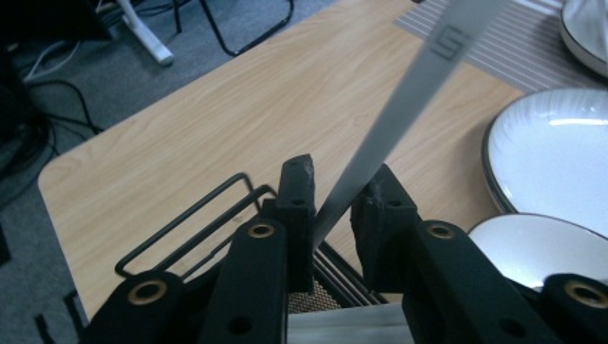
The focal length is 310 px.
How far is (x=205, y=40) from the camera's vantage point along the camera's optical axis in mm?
1479

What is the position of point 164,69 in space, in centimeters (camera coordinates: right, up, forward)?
(-63.1, 46.6, 139.8)

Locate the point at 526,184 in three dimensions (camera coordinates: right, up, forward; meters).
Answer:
(0.194, -0.010, 0.269)

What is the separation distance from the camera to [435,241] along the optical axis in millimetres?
70

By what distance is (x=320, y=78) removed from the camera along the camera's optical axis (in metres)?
0.382

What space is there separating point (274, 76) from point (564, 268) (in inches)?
13.17

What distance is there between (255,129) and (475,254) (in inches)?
11.92

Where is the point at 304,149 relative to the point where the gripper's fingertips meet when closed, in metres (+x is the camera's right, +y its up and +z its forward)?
(-0.009, 0.031, 0.213)

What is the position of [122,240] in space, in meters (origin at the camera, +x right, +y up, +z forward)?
(-0.169, -0.063, 0.288)

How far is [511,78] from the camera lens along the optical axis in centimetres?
35.3

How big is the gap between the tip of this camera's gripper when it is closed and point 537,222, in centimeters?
15.3

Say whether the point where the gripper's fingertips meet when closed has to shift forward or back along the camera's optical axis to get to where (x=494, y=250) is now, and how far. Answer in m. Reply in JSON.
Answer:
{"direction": "forward", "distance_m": 0.071}

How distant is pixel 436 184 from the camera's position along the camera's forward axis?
0.953ft

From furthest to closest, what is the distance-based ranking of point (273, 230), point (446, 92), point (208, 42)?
1. point (208, 42)
2. point (446, 92)
3. point (273, 230)

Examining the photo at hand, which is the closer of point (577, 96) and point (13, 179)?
point (577, 96)

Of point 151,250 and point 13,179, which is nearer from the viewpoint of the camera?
point 151,250

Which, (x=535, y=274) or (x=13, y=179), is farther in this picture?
(x=13, y=179)

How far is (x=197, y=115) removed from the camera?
367 mm

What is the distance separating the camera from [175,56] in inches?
56.71

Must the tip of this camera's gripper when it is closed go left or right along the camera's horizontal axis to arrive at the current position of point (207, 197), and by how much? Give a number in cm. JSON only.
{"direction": "left", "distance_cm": 10.2}

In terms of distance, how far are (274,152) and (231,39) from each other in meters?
1.318

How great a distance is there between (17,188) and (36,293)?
0.434 metres

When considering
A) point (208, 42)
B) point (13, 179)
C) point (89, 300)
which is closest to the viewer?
point (89, 300)

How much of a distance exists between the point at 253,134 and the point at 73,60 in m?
1.637

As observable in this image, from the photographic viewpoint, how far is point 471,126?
322 mm

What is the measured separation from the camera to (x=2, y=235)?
1.004m

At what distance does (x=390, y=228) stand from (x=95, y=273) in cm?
29.2
